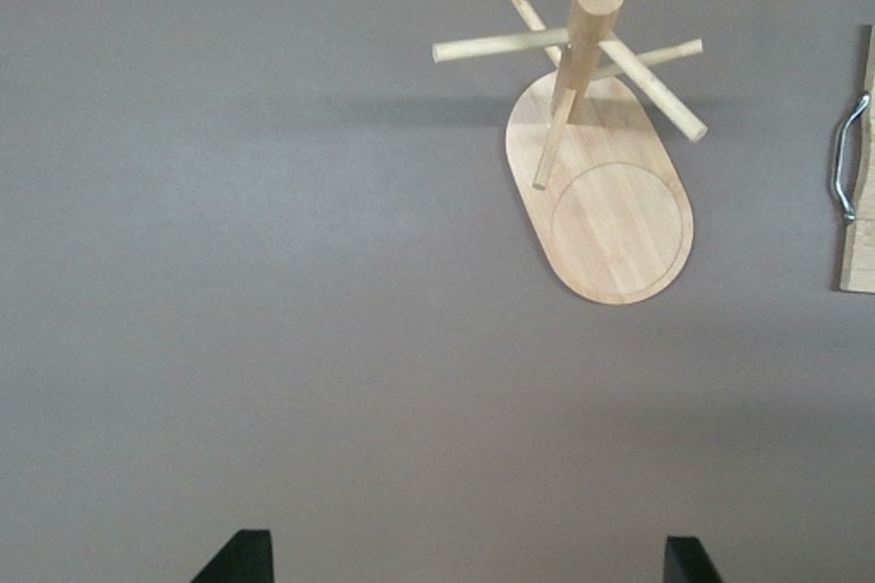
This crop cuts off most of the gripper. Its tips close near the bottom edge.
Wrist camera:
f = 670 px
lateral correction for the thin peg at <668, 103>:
right
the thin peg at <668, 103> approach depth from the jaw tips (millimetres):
189
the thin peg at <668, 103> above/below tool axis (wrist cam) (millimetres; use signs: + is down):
-157
